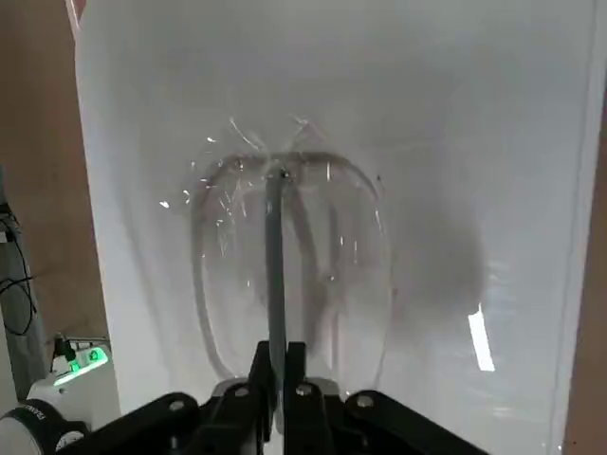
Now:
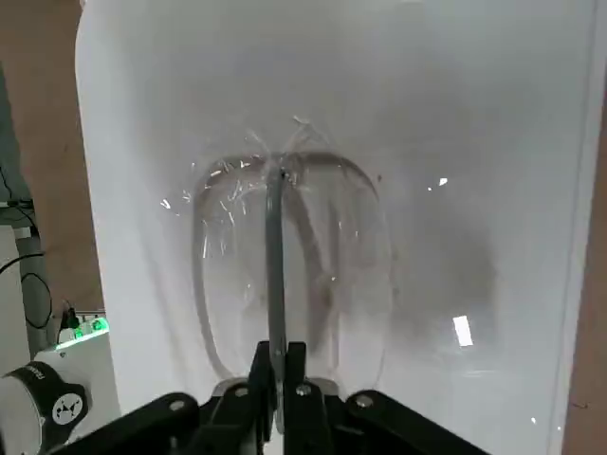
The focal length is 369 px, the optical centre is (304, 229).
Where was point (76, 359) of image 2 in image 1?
[76, 395]
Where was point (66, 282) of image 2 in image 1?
[58, 308]
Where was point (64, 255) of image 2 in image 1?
[54, 282]
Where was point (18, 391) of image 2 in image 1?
[18, 433]
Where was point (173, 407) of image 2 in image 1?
on the gripper
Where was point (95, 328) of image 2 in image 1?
[92, 358]
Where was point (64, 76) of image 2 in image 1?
[51, 103]
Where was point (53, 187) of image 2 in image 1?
[41, 213]
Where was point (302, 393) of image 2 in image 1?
on the gripper
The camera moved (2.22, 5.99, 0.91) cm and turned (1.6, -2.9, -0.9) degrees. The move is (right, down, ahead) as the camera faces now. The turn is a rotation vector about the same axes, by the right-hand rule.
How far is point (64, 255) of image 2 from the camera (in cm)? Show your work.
Match in image 1: (54, 282)
Lens distortion: small
Corrected for the turn = (54, 282) rotated by (-1.6, 2.9, 0.9) degrees = (79, 287)
Shift in y = 287 - 255 = 32 px
Pixels from centre = 287 - 229 = 58 px
Depth = (focal length * move down - pixels from centre * move ahead) / shift = (369 * 5.99 - 58 * 0.91) / 32 = (2210.31 - 52.78) / 32 = 2157.53 / 32 = 67.4 cm
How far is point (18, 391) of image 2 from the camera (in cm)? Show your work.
Match in image 1: (18, 433)
Lens distortion: small
Corrected for the turn = (18, 433) rotated by (-1.6, 2.9, 0.9) degrees = (40, 434)
Shift in y = 434 - 391 = 43 px
Pixels from centre = 434 - 229 = 205 px
Depth = (focal length * move down - pixels from centre * move ahead) / shift = (369 * 5.99 - 205 * 0.91) / 43 = (2210.31 - 186.55) / 43 = 2023.76 / 43 = 47.1 cm
